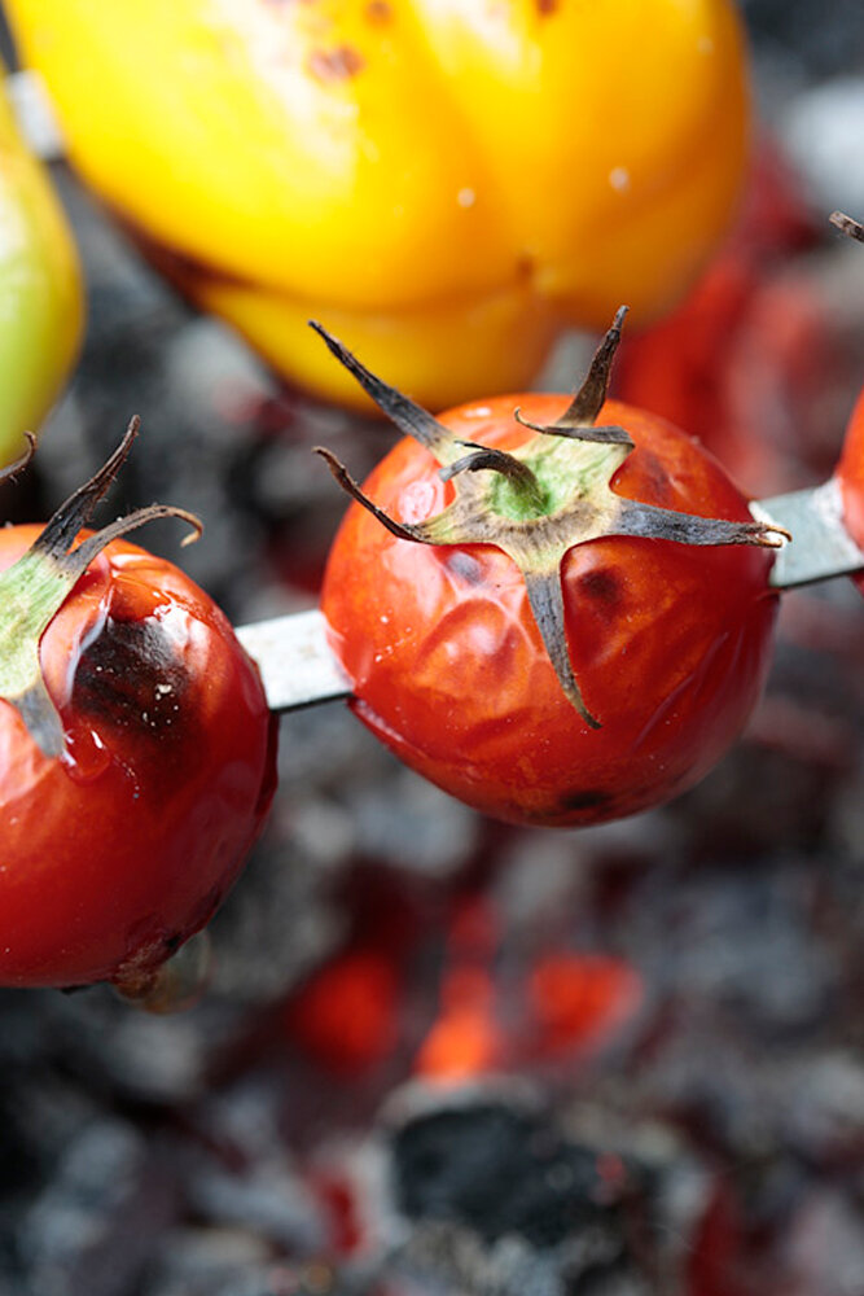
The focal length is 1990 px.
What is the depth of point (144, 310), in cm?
40.2
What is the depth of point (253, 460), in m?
0.391
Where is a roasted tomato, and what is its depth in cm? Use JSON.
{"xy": [548, 600], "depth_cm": 21.1}
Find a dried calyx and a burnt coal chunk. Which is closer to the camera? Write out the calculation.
Dried calyx: pixel (538, 494), depth ≈ 21.8 cm
Burnt coal chunk: pixel (496, 1177), depth ≈ 30.3 cm
Comparison: 21.8 < 30.3
Answer: dried calyx
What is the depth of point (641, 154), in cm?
28.7
